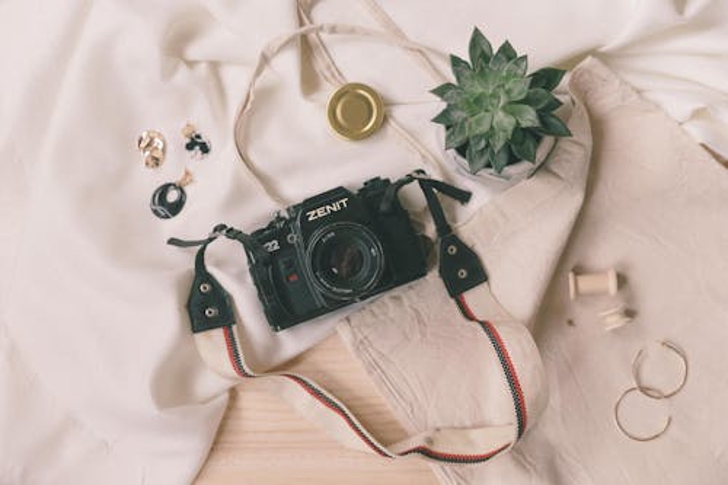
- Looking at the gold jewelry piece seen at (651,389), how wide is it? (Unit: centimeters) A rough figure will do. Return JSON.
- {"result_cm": 5}
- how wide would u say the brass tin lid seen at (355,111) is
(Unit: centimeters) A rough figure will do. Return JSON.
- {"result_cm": 5}
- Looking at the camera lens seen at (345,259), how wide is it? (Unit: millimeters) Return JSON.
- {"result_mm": 61}
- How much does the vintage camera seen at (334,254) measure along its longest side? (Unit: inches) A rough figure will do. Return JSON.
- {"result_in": 5}
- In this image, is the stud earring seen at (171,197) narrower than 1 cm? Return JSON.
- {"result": false}
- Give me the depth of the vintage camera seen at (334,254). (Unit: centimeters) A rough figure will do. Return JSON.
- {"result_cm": 84}
